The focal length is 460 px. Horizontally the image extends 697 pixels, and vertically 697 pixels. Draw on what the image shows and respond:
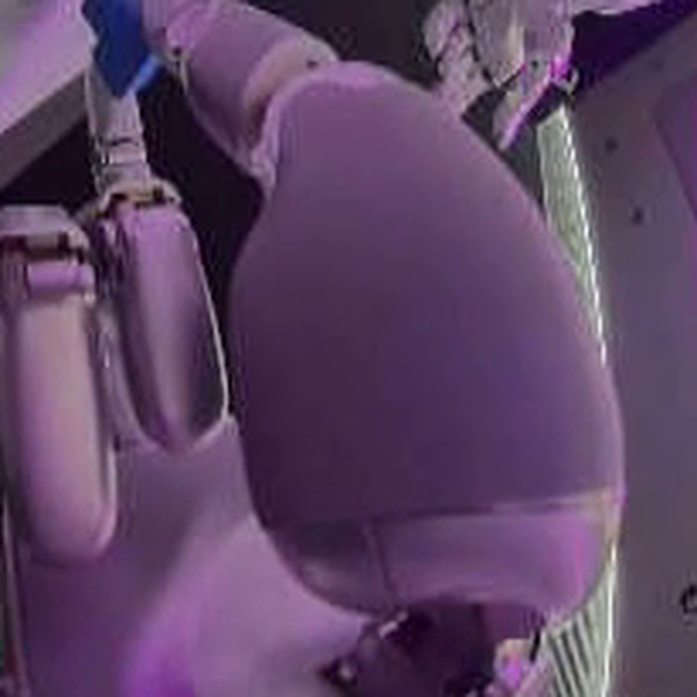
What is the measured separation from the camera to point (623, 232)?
2.018m

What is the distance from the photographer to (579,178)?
236.0 cm

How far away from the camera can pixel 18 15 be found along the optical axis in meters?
0.080

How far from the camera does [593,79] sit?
245.1 centimetres

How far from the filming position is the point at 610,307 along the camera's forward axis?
1933 millimetres

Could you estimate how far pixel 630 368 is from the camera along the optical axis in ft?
5.712
